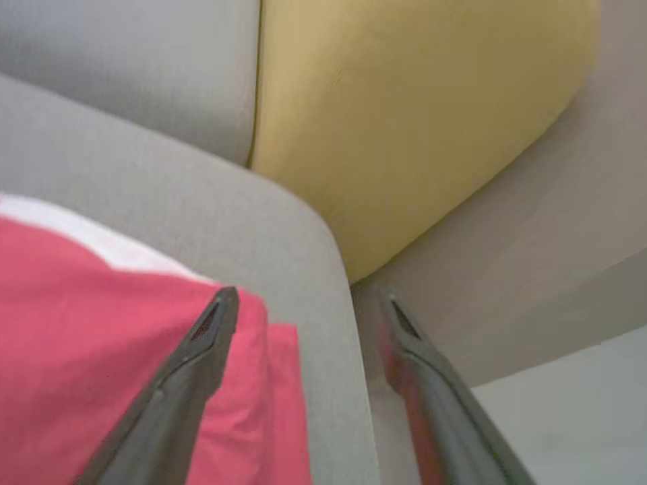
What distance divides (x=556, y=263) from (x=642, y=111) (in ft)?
0.630

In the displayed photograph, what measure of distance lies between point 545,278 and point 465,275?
110mm

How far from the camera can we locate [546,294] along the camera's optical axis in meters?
0.422

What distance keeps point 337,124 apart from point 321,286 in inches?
8.00

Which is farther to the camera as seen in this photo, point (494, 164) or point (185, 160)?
point (494, 164)

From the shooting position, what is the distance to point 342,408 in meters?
0.257

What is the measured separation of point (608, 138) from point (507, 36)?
18.6 centimetres

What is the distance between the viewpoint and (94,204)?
0.233 m

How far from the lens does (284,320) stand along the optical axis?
10.63 inches

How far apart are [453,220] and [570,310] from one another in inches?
8.04

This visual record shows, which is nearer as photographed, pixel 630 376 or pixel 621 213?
pixel 621 213

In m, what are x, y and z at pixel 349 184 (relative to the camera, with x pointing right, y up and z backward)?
(0.035, 0.080, -0.473)

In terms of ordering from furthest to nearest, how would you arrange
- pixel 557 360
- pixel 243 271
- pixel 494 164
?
pixel 557 360 → pixel 494 164 → pixel 243 271

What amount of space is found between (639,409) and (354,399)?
0.521m

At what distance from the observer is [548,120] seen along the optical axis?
43.7 centimetres

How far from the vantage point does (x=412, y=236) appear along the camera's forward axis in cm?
57.5

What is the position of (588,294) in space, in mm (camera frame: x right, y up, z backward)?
(327, -65, -422)

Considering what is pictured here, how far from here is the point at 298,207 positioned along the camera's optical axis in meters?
0.408

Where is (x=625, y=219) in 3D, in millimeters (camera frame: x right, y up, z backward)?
(331, 25, -379)

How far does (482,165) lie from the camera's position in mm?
471

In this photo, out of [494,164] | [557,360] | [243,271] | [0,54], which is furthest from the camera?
[557,360]

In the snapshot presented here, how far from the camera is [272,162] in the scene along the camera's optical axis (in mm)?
480
